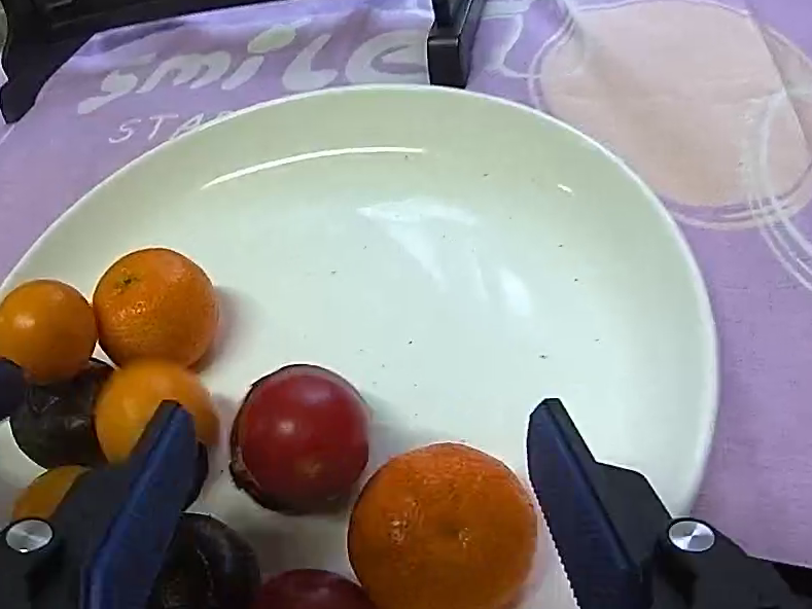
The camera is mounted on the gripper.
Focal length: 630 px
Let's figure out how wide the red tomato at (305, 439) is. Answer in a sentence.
For the red tomato at (305, 439), the width is 3.8 cm.
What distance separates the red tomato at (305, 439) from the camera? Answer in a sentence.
Seen from the camera, the red tomato at (305, 439) lies at a depth of 15.7 cm.
